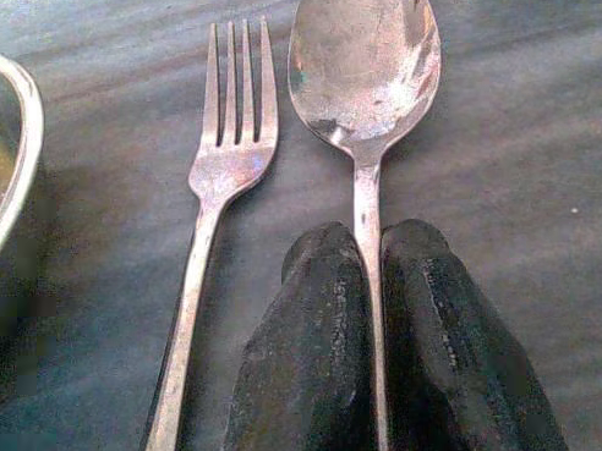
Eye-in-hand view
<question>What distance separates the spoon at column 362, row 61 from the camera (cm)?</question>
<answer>12.2 cm</answer>
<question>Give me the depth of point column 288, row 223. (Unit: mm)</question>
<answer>111 mm</answer>
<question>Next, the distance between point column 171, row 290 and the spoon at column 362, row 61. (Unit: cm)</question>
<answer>7.1 cm</answer>
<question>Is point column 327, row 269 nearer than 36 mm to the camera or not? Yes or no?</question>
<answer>no</answer>
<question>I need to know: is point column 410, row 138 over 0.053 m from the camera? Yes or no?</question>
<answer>yes</answer>
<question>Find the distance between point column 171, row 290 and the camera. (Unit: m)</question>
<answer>0.108 m</answer>
